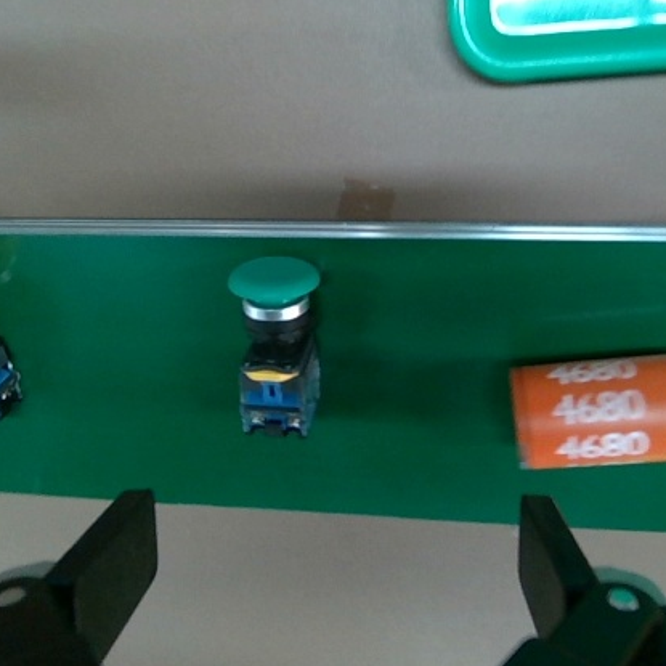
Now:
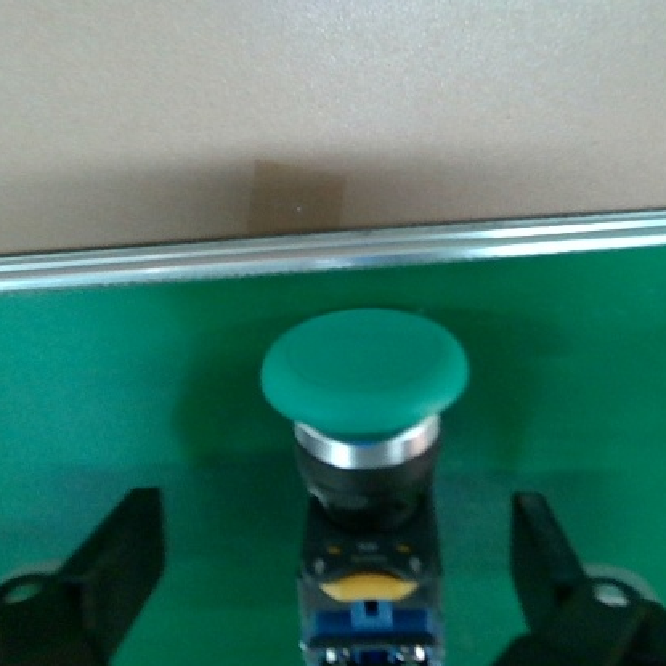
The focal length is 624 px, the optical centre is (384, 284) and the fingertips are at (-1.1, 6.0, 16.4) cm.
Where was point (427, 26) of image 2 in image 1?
[447, 110]
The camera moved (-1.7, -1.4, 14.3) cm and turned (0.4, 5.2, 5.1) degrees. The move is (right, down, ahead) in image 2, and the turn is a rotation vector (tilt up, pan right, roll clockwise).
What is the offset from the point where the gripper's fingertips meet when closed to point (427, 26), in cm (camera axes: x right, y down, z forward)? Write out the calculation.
Match in image 1: (447, 110)
Lens distortion: small
Without the rotation = (447, 110) rotated by (-0.4, -5.2, -5.1) degrees = (375, 113)
Parallax in y = 113 − 26 = 87 px
Pixels from centre = 113 − 284 = -171 px
Depth = (focal length × move down − pixels from centre × move ahead) ÷ parallax = (624 × (-1.4) − (-171) × 14.3) ÷ 87 = (-873.6 − (-2445.3)) ÷ 87 = 1571.7 ÷ 87 = 18.1 cm
Right of the camera = (x − centre x) × depth ÷ focal length = (427 − 384) × 18.1 ÷ 624 = 1.2 cm
Down from the camera = (y − centre y) × depth ÷ focal length = (26 − 284) × 18.1 ÷ 624 = -7.5 cm
Offset = (right, down, depth) − fingertips = (1.2, -7.5, 18.1) − (-1.1, 6.0, 16.4) = (2.3, -13.5, 1.7) cm
Is that point where the fingertips would close? no
